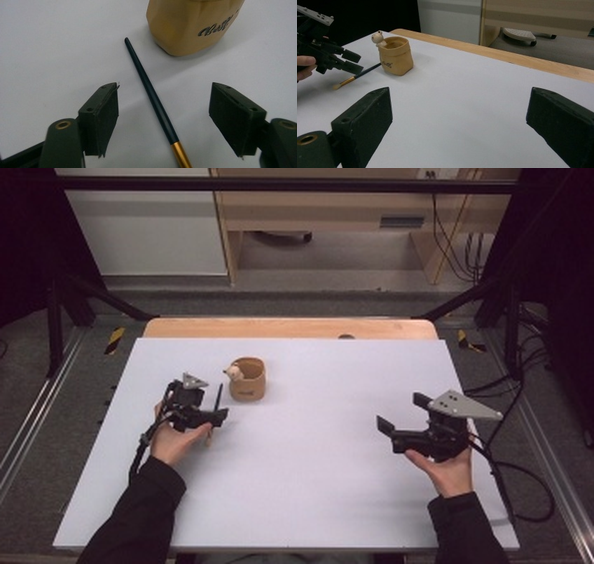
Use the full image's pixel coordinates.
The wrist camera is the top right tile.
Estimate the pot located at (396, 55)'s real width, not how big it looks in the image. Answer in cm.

about 7.8 cm

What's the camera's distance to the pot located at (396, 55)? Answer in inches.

about 13.9 in

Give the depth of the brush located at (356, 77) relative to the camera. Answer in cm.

about 39.3 cm

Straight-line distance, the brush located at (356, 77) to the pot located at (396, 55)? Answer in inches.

about 5.3 in

